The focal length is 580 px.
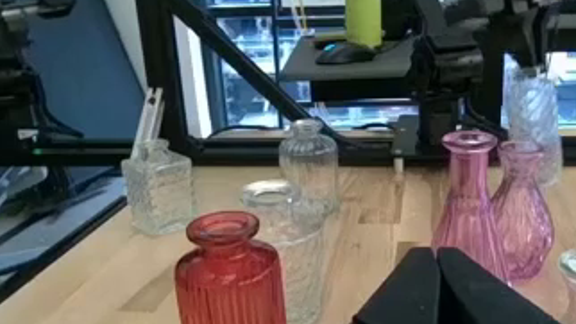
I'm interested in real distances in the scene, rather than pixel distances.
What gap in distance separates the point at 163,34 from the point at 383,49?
56.8 cm

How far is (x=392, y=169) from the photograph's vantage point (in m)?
0.749

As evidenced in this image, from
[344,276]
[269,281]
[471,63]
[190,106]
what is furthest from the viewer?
[190,106]

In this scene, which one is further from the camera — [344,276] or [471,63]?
[471,63]

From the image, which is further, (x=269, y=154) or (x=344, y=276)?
(x=269, y=154)

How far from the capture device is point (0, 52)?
2.543 ft

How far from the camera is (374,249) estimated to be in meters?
0.535

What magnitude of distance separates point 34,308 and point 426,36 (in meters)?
0.495

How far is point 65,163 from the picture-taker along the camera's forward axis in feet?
2.878

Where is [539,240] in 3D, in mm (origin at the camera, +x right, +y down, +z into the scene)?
(203, 64, 444)

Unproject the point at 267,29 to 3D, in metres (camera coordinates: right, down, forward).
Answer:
(-0.108, -0.799, 3.597)

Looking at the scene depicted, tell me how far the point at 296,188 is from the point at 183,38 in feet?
1.367

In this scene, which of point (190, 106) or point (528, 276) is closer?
point (528, 276)

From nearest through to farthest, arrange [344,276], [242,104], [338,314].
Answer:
[338,314]
[344,276]
[242,104]

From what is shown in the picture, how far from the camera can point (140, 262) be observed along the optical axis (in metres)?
0.562

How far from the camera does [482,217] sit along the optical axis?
36.4 centimetres

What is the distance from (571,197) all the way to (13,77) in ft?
2.333

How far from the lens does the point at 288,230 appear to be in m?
0.411

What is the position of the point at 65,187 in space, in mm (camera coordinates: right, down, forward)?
(-313, 36, 894)

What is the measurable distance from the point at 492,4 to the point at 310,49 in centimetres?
76.0

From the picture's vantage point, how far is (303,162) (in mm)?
609

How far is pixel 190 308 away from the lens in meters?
0.286

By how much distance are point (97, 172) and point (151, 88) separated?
16.8cm
